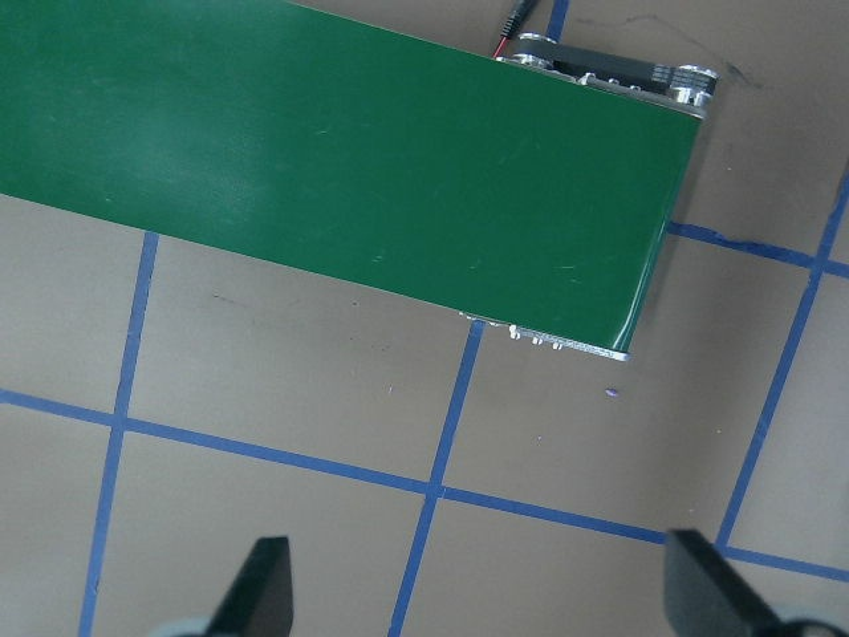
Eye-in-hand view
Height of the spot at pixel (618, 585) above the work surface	0.0 cm
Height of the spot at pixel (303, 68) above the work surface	6.9 cm
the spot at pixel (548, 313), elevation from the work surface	7.1 cm
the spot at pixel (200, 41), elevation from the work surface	6.8 cm
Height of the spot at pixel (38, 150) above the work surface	7.0 cm
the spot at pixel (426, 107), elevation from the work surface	7.0 cm
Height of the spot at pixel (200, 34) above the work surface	6.8 cm
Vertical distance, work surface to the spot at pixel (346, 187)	7.0 cm
